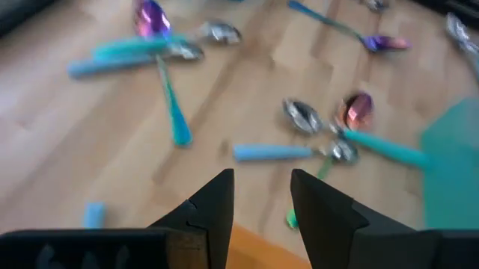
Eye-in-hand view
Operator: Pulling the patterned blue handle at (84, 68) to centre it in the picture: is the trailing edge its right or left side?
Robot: Left.
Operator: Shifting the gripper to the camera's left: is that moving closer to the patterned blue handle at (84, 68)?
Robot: Yes.
